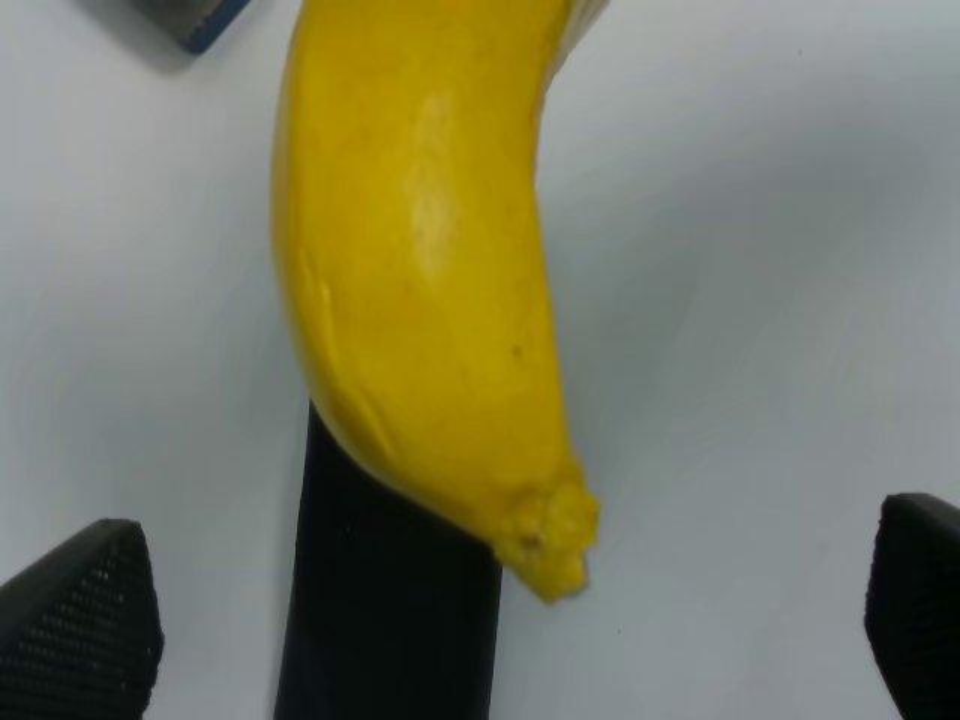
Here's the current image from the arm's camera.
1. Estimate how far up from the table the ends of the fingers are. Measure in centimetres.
I'd estimate 19.3 cm.
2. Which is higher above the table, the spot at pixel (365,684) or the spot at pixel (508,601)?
The spot at pixel (365,684) is higher.
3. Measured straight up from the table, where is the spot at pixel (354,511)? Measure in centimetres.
Its height is 2.6 cm.
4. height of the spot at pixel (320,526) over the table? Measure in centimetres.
It's 2.2 cm up.
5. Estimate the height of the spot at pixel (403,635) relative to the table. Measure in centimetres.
It's 2.8 cm up.
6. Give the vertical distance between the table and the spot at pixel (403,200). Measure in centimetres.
It's 19.3 cm up.
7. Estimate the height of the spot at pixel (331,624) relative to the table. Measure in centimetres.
Its height is 2.4 cm.
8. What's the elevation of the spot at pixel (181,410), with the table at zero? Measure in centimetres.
It's 0.0 cm up.
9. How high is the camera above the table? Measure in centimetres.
It's 31.6 cm up.
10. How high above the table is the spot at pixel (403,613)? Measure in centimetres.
It's 2.9 cm up.
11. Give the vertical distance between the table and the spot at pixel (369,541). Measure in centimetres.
Its height is 2.8 cm.
